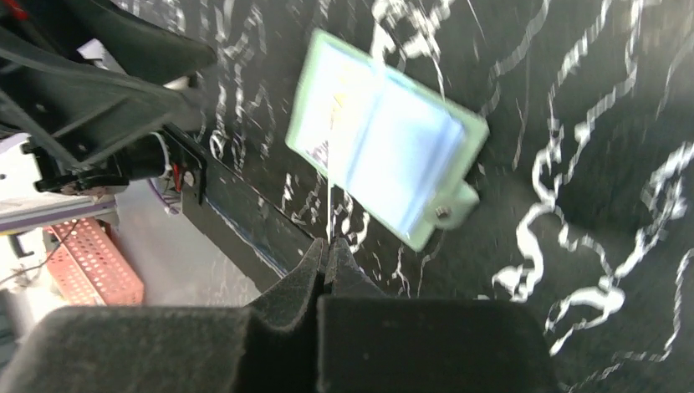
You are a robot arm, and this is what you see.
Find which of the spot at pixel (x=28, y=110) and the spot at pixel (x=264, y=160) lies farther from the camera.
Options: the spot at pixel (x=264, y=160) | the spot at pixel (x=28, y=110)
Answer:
the spot at pixel (x=264, y=160)
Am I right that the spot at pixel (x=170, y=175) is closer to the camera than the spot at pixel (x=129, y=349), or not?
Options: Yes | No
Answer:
No
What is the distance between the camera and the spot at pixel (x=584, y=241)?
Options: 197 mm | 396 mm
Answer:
197 mm
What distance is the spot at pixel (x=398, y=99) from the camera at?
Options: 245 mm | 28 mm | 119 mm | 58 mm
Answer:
245 mm
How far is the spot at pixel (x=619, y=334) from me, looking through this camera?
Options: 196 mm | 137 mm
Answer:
196 mm
